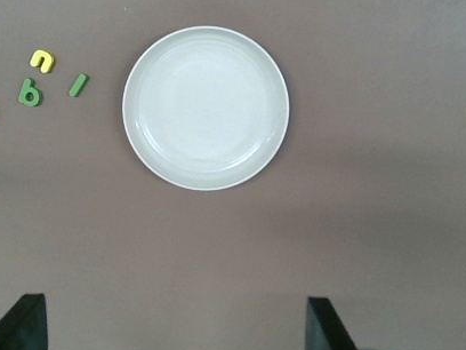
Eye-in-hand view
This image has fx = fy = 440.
what's the in-plane offset to the plate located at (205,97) from the tool tip's line
Use inches. A rough figure will do. Write numbers in words.
Zero inches to the right; three inches up
In gripper-forward terms, how far away is the plate from the tips in inches? A rough figure will do. Write numbers in words.
Fifteen inches
